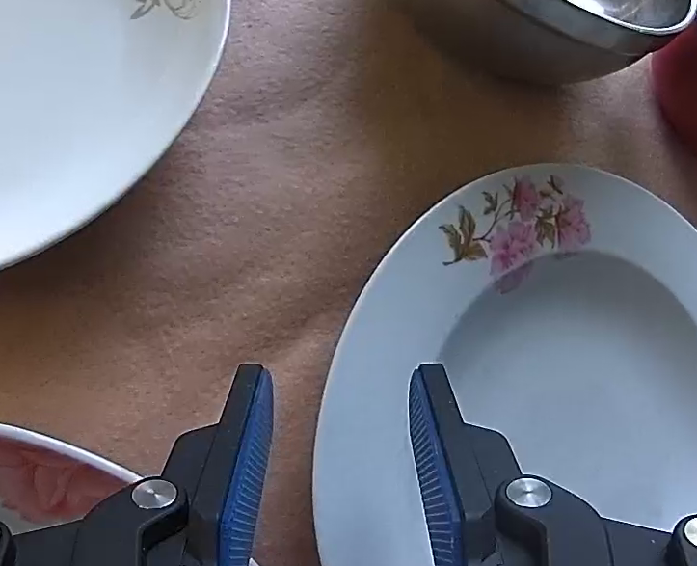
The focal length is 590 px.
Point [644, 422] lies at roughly 19.6 cm from the camera.
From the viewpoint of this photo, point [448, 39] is 20.4 cm away.
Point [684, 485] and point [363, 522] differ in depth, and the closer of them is point [363, 522].
